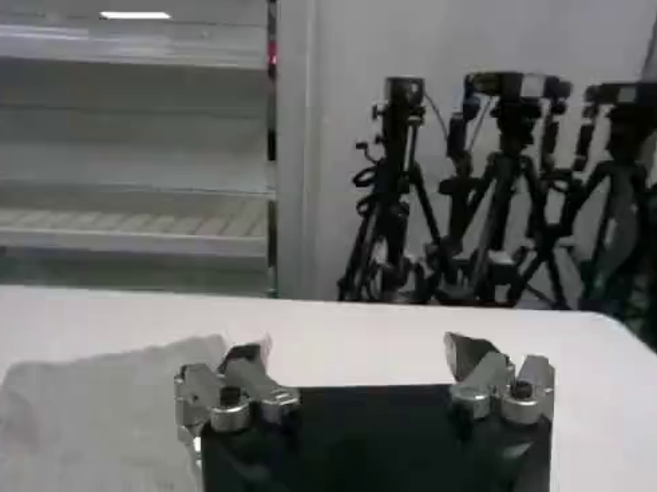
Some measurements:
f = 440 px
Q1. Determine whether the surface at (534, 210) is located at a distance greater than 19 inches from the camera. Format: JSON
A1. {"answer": true}

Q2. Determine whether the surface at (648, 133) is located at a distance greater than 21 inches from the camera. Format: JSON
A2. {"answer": true}

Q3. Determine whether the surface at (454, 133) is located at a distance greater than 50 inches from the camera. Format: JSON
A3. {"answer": false}

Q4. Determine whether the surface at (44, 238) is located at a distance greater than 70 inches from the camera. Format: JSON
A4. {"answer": false}

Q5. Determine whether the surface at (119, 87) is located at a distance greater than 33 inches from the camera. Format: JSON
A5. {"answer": true}

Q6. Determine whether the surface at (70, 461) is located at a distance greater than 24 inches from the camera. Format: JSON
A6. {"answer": false}

